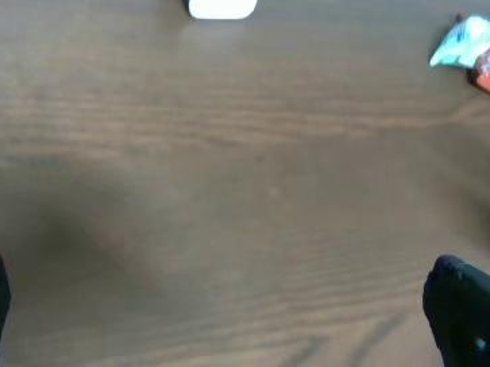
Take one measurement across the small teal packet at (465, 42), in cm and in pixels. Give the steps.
Actual span ≈ 5.1 cm
Opposite edges: (451, 29), (479, 54)
Span in the image = √((479 - 451)² + (54 - 29)²) = 38 px
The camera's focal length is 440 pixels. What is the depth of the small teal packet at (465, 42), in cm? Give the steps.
Distance = focal length × actual span / span in the image = 440 × 5.1 / 38 = 59.1 cm
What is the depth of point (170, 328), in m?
0.308
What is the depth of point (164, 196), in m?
0.371
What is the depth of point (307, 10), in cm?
61.2
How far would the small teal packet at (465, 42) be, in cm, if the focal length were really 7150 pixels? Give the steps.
Distance = focal length × actual span / span in the image = 7150 × 5.1 / 38 = 959.6 cm
